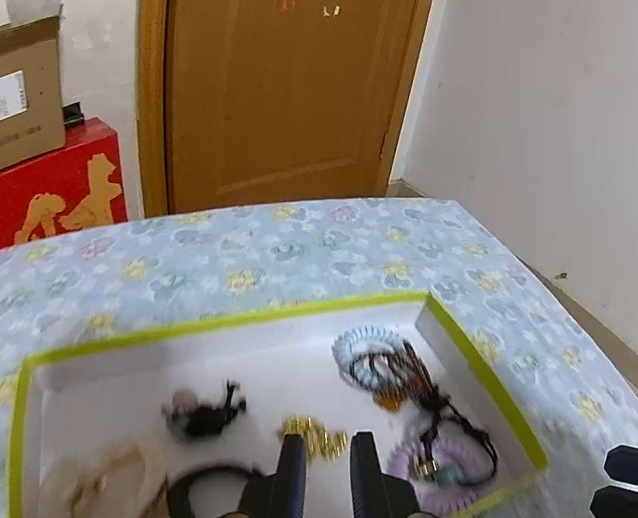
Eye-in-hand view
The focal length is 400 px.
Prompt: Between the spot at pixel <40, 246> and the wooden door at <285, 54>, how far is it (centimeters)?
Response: around 82.4cm

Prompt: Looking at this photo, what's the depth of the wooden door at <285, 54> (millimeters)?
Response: around 948mm

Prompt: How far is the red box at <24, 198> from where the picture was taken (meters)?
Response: around 0.576m

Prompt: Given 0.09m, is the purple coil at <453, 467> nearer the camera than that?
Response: no

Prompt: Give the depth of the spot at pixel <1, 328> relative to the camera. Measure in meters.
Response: around 0.241m

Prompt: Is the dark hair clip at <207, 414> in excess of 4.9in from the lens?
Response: yes

